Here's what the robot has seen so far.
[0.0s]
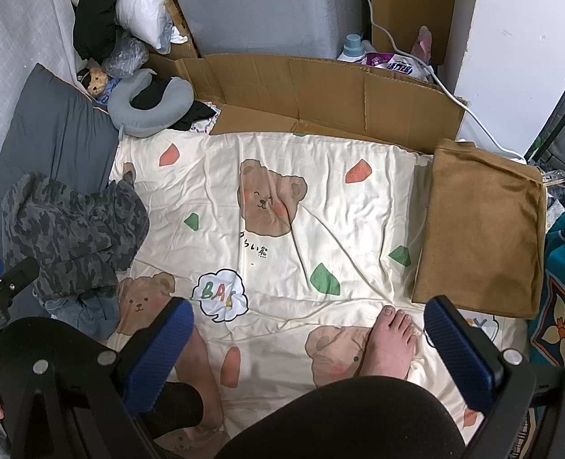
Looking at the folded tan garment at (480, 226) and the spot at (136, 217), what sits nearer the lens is the folded tan garment at (480, 226).
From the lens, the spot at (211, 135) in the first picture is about thirty-three inches away.
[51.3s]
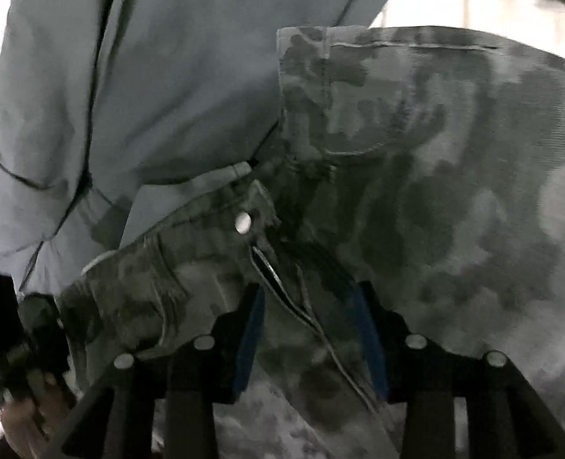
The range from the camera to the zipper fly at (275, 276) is eight inches.
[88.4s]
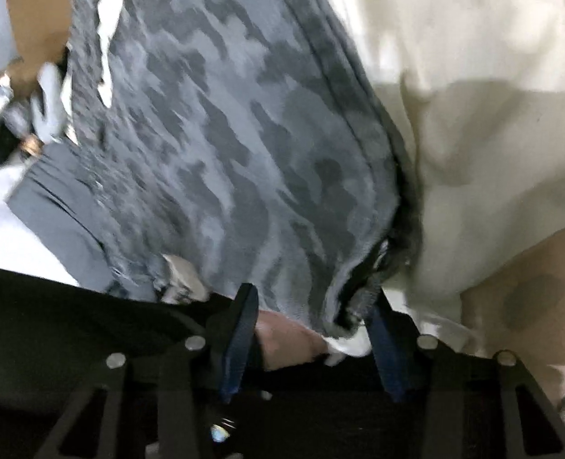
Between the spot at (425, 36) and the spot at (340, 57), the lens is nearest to the spot at (425, 36).
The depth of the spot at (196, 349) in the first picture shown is twenty-two inches.
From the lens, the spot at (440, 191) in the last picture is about four inches away.
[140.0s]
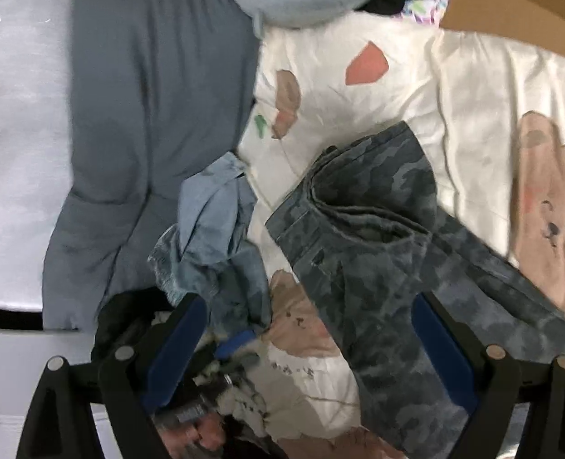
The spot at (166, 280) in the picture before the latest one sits thirty-six inches from the camera.
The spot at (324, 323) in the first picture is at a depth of twenty-one inches.
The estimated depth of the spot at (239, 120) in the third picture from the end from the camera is ten inches.
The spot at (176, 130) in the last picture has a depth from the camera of twenty-one inches.
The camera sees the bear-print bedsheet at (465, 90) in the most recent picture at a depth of eleven inches.
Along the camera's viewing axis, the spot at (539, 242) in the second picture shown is four inches out.
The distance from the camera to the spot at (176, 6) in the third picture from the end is seven inches.
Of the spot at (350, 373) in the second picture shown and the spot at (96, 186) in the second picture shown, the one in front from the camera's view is the spot at (350, 373) in the second picture shown.
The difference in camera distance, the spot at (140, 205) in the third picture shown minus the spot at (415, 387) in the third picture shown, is twenty-two inches.
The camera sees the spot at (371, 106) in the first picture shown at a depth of twenty-four inches.
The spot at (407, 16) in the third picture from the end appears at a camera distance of six inches.
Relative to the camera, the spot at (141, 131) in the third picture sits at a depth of twelve inches.
